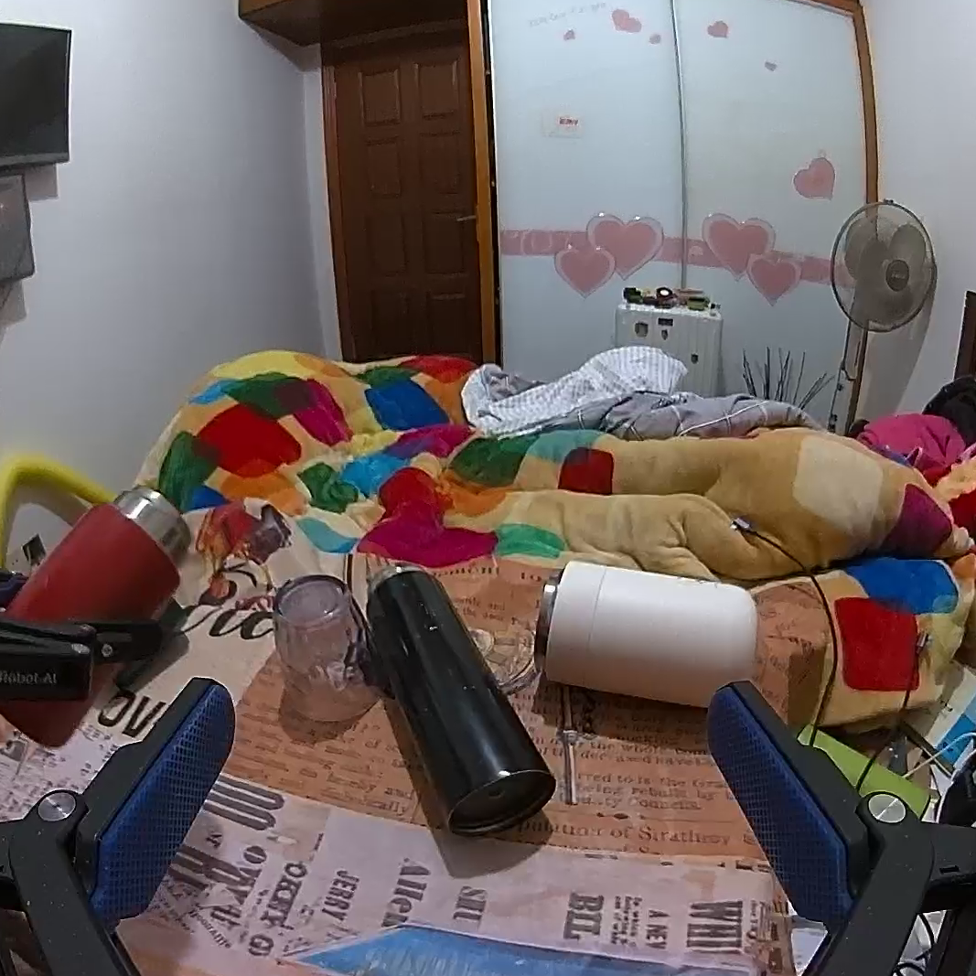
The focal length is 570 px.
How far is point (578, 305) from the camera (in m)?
2.03
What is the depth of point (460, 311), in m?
2.72
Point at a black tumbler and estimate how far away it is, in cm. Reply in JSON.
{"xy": [485, 768], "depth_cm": 26.8}
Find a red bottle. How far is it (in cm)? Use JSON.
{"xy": [114, 570], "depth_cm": 21.2}
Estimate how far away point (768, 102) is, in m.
1.42
